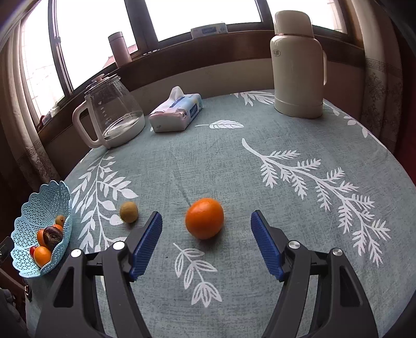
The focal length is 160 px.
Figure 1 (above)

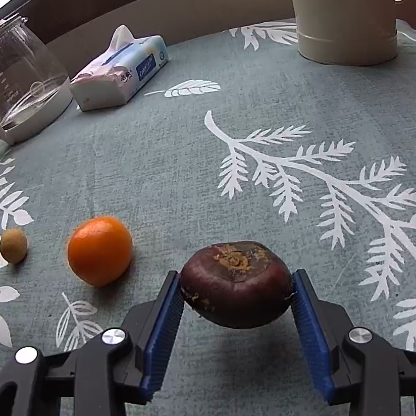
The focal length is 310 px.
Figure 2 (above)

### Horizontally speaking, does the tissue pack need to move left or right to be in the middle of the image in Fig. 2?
right

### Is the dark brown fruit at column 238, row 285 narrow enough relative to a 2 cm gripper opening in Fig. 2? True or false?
False.

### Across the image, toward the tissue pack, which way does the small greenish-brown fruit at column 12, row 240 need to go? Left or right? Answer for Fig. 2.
right

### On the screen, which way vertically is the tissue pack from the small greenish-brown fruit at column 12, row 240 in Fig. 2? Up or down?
up

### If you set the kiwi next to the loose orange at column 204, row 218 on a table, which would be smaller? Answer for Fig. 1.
kiwi

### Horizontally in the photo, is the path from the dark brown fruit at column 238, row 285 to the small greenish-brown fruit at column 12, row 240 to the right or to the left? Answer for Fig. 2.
left

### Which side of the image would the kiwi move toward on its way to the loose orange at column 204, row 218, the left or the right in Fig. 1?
right

